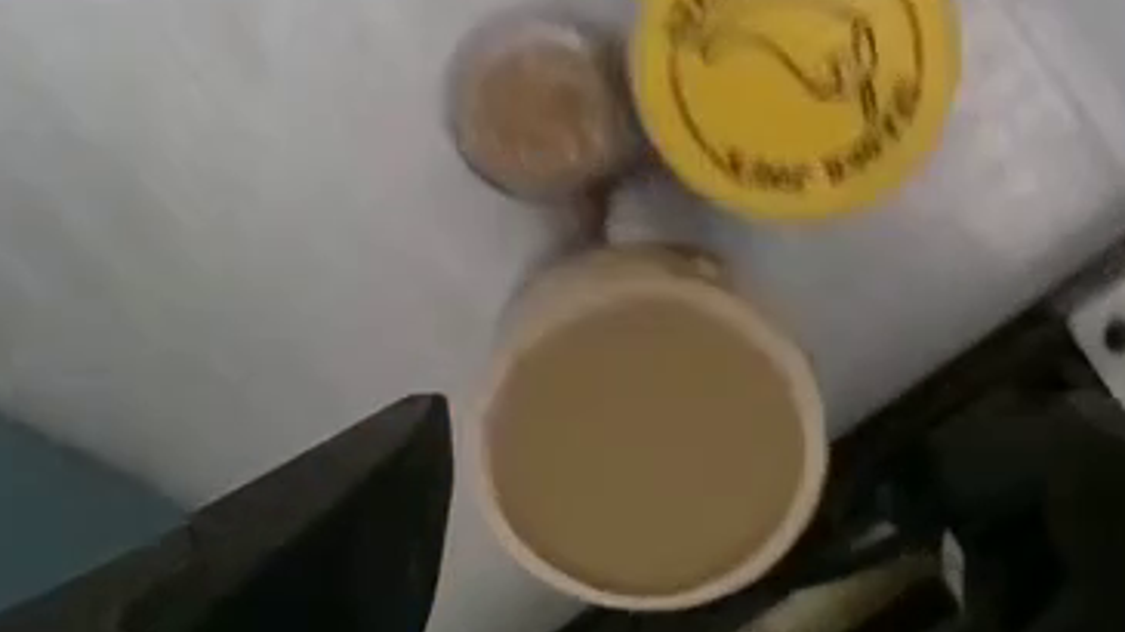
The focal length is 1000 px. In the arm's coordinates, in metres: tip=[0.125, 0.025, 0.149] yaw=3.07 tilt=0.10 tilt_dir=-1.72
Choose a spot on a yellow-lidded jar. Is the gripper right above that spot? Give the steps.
Yellow-lidded jar: pixel (793, 50)
Going straight down, the gripper lands at: (732, 298)
Error right in the picture: about 0.008 m
Error up in the picture: about 0.040 m
Picture right, in the arm's axes = (cos(yaw), sin(yaw)) = (cos(3.07), sin(3.07)) = (-0.997, 0.072)
Picture up, in the arm's axes = (-sin(yaw), cos(yaw)) = (-0.072, -0.997)
Move = error right * picture right + error up * picture up = 0.008 * (-0.997, 0.072) + 0.040 * (-0.072, -0.997) = (-0.011, -0.039) m
Goal = tip + move = (0.125, 0.025) + (-0.011, -0.039) = (0.114, -0.014) m
Distance to move = sqrt((-0.011)^2 + (-0.039)^2) = 0.041 m
Lined up (within 0.02 m)? 0.041 >= 0.02, so no
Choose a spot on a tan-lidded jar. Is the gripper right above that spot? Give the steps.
Tan-lidded jar: pixel (648, 430)
Going straight down, the gripper lands at: (732, 298)
Error right in the picture: about -0.013 m
Error up in the picture: about -0.022 m
Picture right, in the arm's axes = (cos(yaw), sin(yaw)) = (cos(3.07), sin(3.07)) = (-0.997, 0.072)
Picture up, in the arm's axes = (-sin(yaw), cos(yaw)) = (-0.072, -0.997)
Move = error right * picture right + error up * picture up = -0.013 * (-0.997, 0.072) + (-0.022) * (-0.072, -0.997) = (0.015, 0.021) m
Goal = tip + move = (0.125, 0.025) + (0.015, 0.021) = (0.140, 0.046) m
Distance to move = sqrt(0.015^2 + 0.021^2) = 0.026 m
Lined up (within 0.02 m)? 0.026 >= 0.02, so no
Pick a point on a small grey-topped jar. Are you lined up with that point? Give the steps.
Small grey-topped jar: pixel (540, 103)
Going straight down, the gripper lands at: (732, 298)
Error right in the picture: about -0.035 m
Error up in the picture: about 0.027 m
Picture right, in the arm's axes = (cos(yaw), sin(yaw)) = (cos(3.07), sin(3.07)) = (-0.997, 0.072)
Picture up, in the arm's axes = (-sin(yaw), cos(yaw)) = (-0.072, -0.997)
Move = error right * picture right + error up * picture up = -0.035 * (-0.997, 0.072) + 0.027 * (-0.072, -0.997) = (0.033, -0.029) m
Goal = tip + move = (0.125, 0.025) + (0.033, -0.029) = (0.158, -0.004) m
Distance to move = sqrt(0.033^2 + (-0.029)^2) = 0.044 m
Lined up (within 0.02 m)? 0.044 >= 0.02, so no
